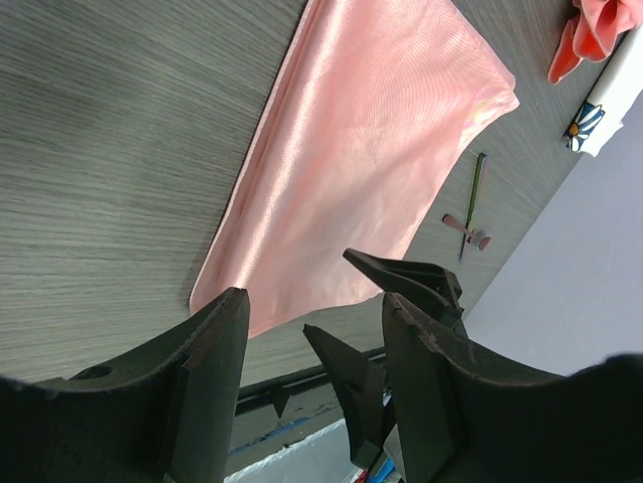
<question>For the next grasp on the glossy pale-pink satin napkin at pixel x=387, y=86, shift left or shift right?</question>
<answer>Right.</answer>
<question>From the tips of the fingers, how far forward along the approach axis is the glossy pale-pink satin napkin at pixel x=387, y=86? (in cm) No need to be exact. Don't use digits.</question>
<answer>Sixteen centimetres.</answer>
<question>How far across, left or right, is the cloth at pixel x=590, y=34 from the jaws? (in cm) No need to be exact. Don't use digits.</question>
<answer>Twenty-five centimetres to the right.</answer>
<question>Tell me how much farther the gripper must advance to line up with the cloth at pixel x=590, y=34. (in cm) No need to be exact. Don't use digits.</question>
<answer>Twenty-nine centimetres.</answer>
